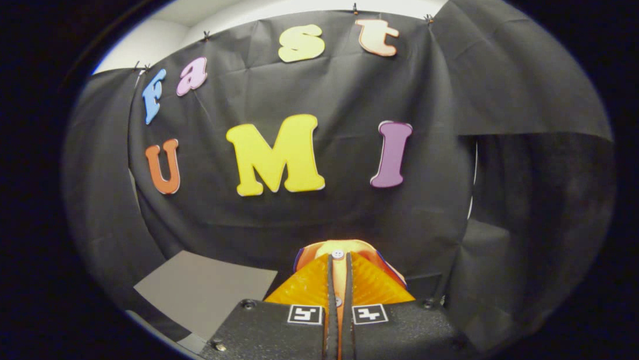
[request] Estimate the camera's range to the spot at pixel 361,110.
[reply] Roughly 60.8 cm from the viewpoint.
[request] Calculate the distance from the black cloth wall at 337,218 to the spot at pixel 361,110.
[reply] Estimated: 47.7 cm.
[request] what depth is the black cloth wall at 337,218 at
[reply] About 72.9 cm from the camera.
